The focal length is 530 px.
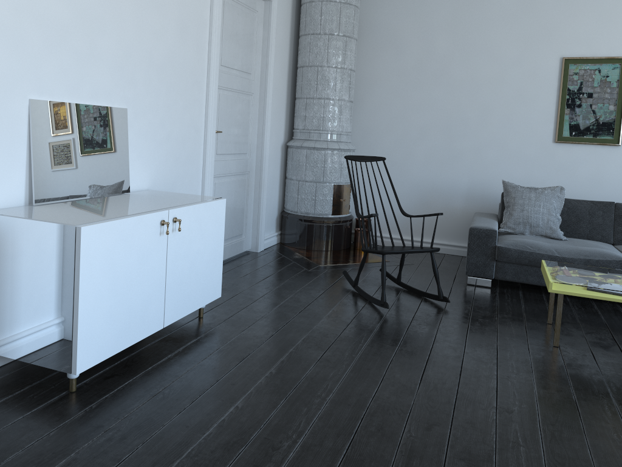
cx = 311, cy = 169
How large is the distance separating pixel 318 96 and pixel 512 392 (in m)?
3.40

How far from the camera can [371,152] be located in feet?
19.0

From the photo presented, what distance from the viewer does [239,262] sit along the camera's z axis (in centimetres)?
467

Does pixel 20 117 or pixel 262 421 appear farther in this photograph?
pixel 20 117

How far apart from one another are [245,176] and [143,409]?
2.87 metres

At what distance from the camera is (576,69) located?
5.08 metres

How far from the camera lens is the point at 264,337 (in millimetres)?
3013

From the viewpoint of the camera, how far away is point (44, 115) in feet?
8.52

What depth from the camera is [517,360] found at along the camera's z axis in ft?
9.54

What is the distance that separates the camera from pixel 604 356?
9.96 ft

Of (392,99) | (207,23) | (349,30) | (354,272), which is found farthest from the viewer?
(392,99)

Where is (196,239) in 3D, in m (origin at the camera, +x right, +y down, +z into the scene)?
(-0.64, 0.39, 2.98)

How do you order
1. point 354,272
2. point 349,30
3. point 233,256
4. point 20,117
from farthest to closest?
point 349,30 → point 233,256 → point 354,272 → point 20,117

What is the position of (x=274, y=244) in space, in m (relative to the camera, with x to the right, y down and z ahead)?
(-0.37, 0.77, 5.48)

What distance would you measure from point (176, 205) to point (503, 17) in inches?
205

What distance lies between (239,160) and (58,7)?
2.29 metres

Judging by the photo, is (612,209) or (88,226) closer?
(88,226)

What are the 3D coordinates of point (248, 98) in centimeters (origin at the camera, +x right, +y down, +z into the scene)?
(-56, -64, 483)

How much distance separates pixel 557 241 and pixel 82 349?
12.4 feet

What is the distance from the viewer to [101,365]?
254 cm

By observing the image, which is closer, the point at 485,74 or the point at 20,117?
the point at 20,117

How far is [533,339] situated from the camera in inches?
127

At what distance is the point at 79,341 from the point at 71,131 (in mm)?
1109
